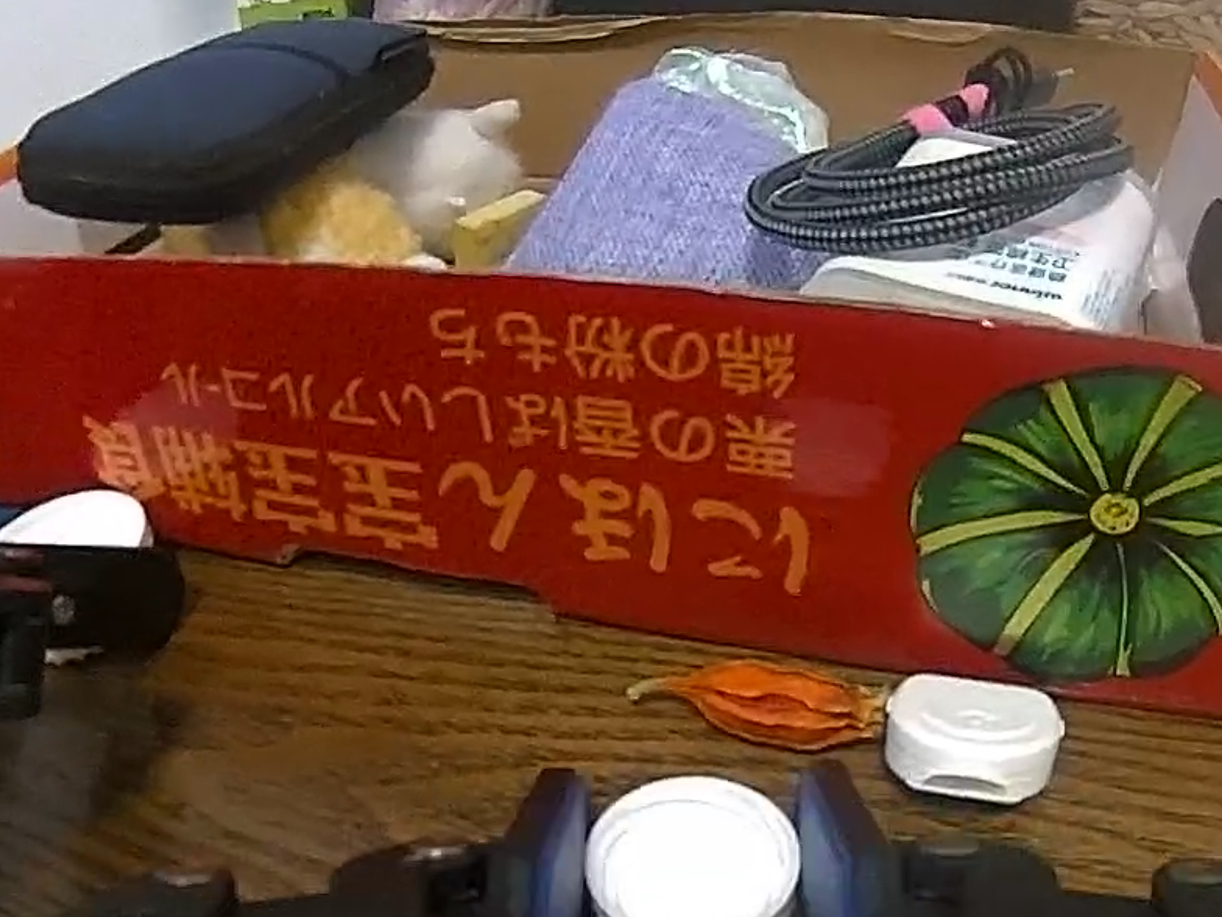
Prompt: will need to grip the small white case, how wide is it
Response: My estimate is 2.8 centimetres.

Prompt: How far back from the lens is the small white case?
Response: Its depth is about 17.2 centimetres.

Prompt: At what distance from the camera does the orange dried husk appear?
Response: It's roughly 18.9 centimetres from the lens.

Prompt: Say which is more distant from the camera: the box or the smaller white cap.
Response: The box, I'd say.

